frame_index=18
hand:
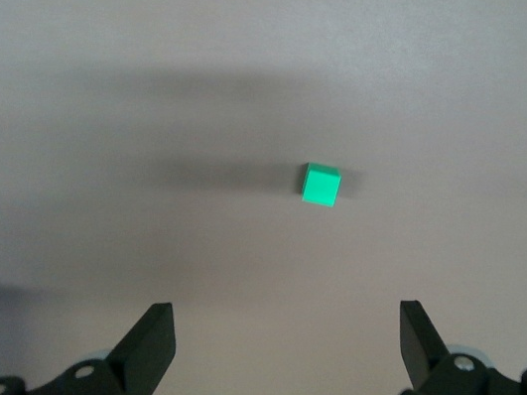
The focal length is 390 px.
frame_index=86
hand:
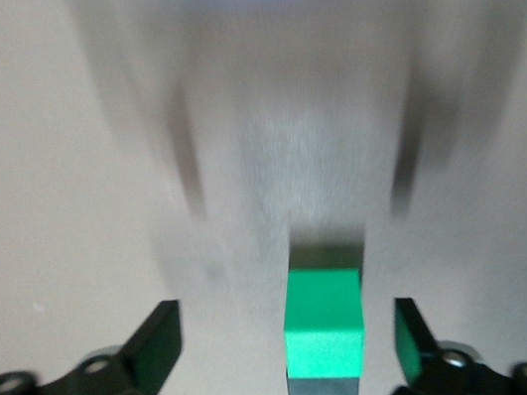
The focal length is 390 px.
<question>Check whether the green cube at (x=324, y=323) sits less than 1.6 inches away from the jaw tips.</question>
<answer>Yep.</answer>
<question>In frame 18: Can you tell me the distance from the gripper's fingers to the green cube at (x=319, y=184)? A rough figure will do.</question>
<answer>roughly 10 inches</answer>
